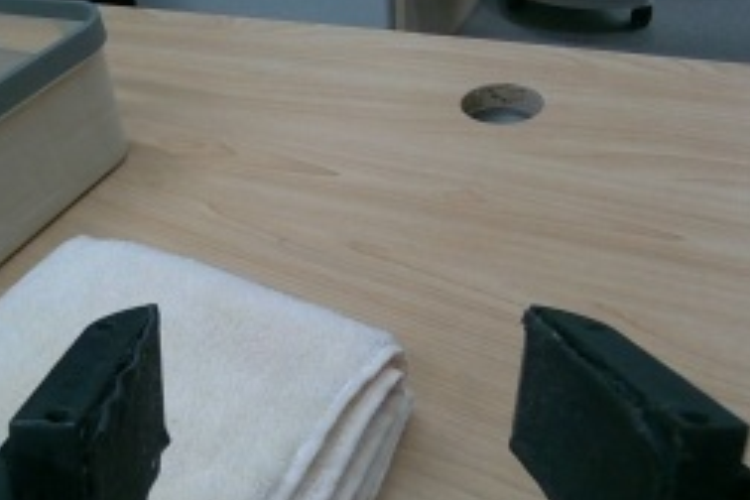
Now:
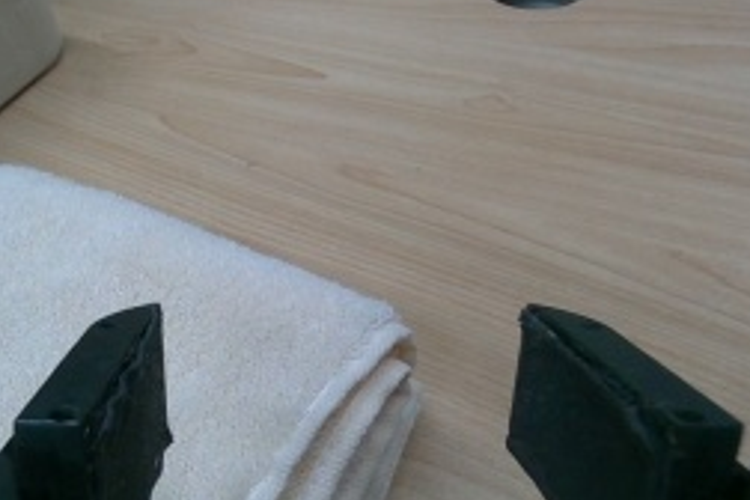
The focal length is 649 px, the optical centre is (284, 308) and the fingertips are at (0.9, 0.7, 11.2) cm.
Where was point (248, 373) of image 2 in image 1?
[290, 377]
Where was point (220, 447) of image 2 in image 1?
[257, 436]
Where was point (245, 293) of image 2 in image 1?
[290, 325]
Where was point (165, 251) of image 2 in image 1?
[234, 297]
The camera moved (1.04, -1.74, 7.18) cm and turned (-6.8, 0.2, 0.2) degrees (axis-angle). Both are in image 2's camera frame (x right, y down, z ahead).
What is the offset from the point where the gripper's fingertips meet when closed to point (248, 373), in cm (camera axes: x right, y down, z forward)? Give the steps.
Match in image 1: (290, 377)
Lens distortion: small
Corrected for the turn = (290, 377) rotated by (6.8, -0.2, -0.2) degrees = (288, 300)
Disparity in y = 300 - 373 = -73 px
Pixels from centre = 300 - 308 = -8 px
Depth = (focal length × move down - pixels from centre × move ahead) / disparity = (649 × (-1.74) - (-8) × 7.18) / (-73) = (-1129.26 - (-57.44)) / (-73) = -1071.82 / (-73) = 14.7 cm
Right of the camera = (x - centre x) × depth / focal length = (248 - 284) × 14.7 / 649 = -0.8 cm
Down from the camera = (y - centre y) × depth / focal length = (373 - 308) × 14.7 / 649 = 1.5 cm
Offset = (right, down, depth) - fingertips = (-0.8, 1.5, 14.7) - (0.9, 0.7, 11.2) = (-1.7, 0.8, 3.5) cm
Is that point where the fingertips would close? no
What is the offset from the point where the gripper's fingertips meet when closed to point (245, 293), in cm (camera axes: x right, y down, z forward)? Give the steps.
Match in image 1: (290, 325)
Lens distortion: small
Corrected for the turn = (290, 325) rotated by (6.8, -0.2, -0.2) degrees = (288, 248)
Disparity in y = 248 - 293 = -45 px
Pixels from centre = 248 - 308 = -60 px
Depth = (focal length × move down - pixels from centre × move ahead) / disparity = (649 × (-1.74) - (-60) × 7.18) / (-45) = (-1129.26 - (-430.8)) / (-45) = -698.46 / (-45) = 15.5 cm
Right of the camera = (x - centre x) × depth / focal length = (245 - 284) × 15.5 / 649 = -0.9 cm
Down from the camera = (y - centre y) × depth / focal length = (293 - 308) × 15.5 / 649 = -0.4 cm
Offset = (right, down, depth) - fingertips = (-0.9, -0.4, 15.5) - (0.9, 0.7, 11.2) = (-1.8, -1.1, 4.3) cm
Is that point where the fingertips would close? no
